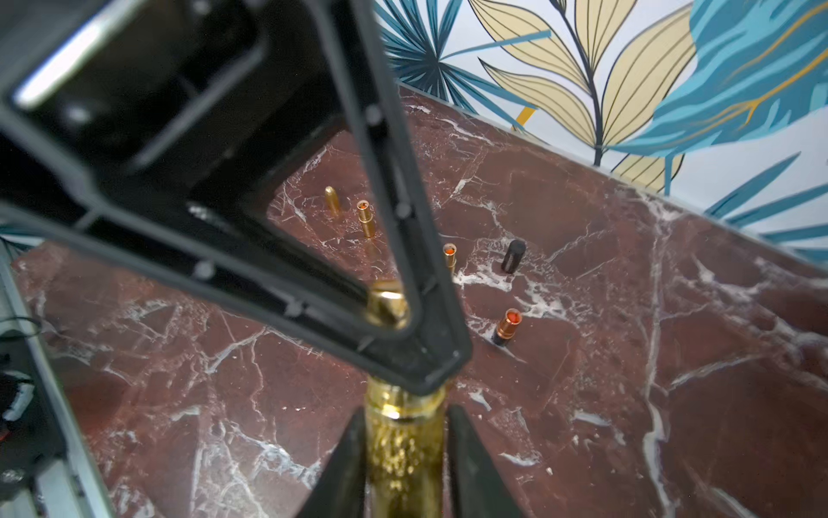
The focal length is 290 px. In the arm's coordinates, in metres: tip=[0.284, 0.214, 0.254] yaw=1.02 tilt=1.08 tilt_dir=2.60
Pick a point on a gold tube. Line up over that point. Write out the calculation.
Gold tube: pixel (406, 488)
Spot straight below the gripper: (411, 460)
Error right in the image ≈ 0.001 m
Error up in the image ≈ -0.016 m
Image right, in the arm's axes = (cos(yaw), sin(yaw)) = (cos(1.02), sin(1.02)) = (0.523, 0.852)
Image up, in the arm's axes = (-sin(yaw), cos(yaw)) = (-0.852, 0.523)
Move = error right * image right + error up * image up = 0.001 * (0.523, 0.852) + (-0.016) * (-0.852, 0.523) = (0.014, -0.008) m
Goal = tip + move = (0.284, 0.214) + (0.014, -0.008) = (0.298, 0.206) m
Distance to move = sqrt(0.014^2 + (-0.008)^2) = 0.016 m
Lined up already (within 0.02 m)? 0.016 < 0.02, so yes
